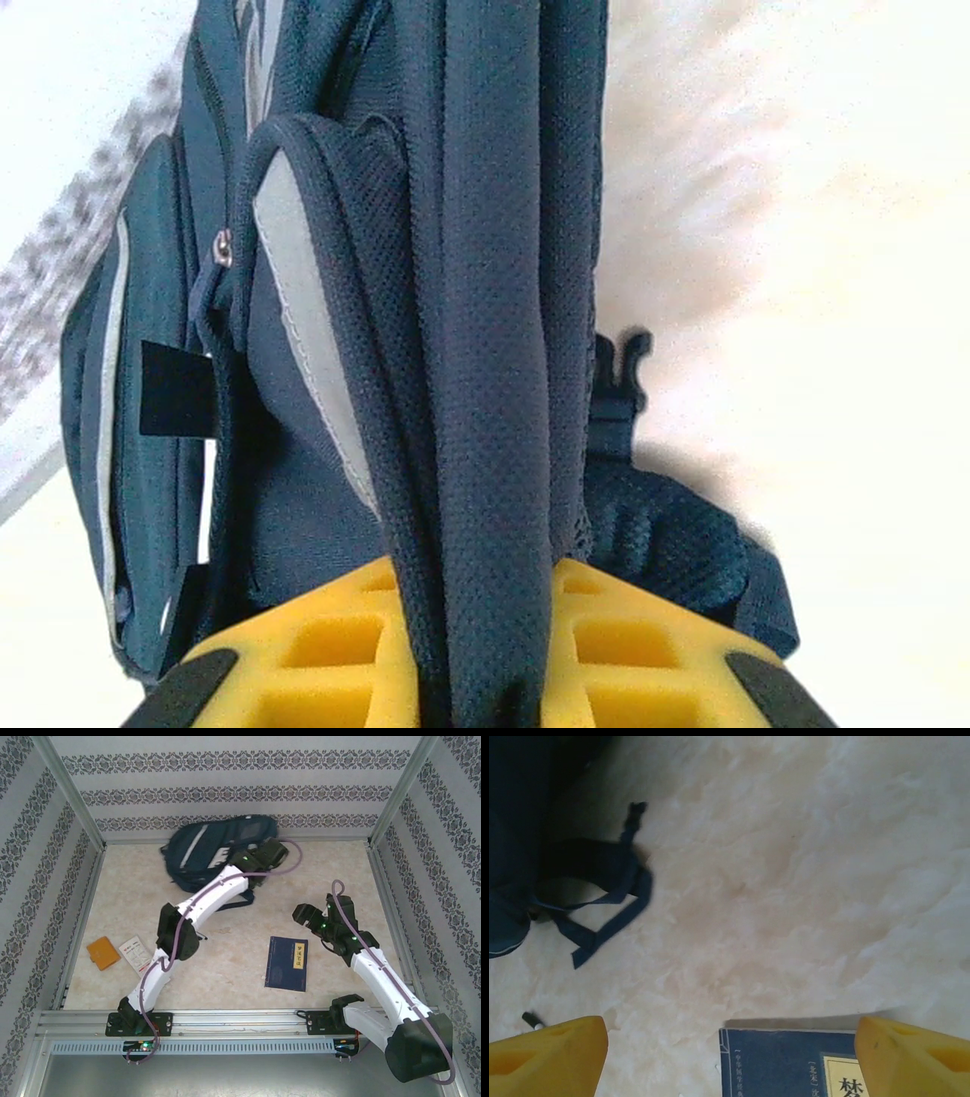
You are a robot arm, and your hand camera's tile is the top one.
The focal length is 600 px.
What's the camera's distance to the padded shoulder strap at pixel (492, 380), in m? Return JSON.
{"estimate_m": 0.071}
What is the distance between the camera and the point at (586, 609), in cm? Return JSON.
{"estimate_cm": 7.3}
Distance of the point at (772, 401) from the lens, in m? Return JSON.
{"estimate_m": 0.230}
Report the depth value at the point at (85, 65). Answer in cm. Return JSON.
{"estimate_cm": 30.0}
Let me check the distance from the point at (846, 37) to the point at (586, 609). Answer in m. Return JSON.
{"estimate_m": 0.269}
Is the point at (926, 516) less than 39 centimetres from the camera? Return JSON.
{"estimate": true}
